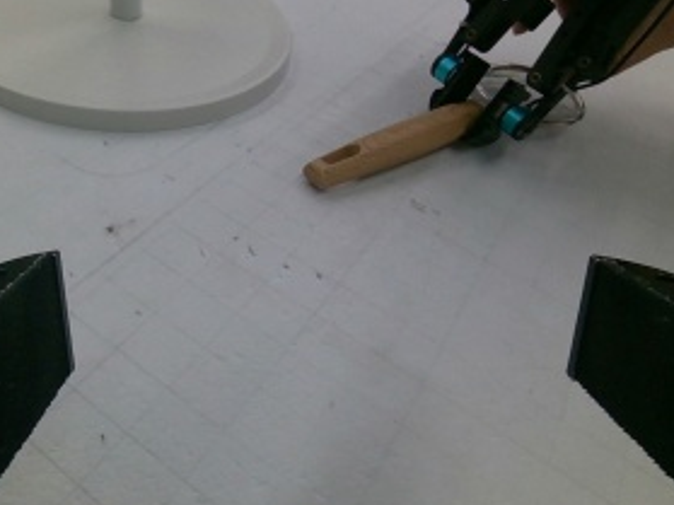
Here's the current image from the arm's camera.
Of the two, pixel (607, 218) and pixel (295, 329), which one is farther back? Pixel (607, 218).
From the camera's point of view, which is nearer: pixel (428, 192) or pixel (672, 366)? Pixel (672, 366).
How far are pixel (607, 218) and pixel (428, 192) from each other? 103 mm.
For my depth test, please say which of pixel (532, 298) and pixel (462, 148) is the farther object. Pixel (462, 148).
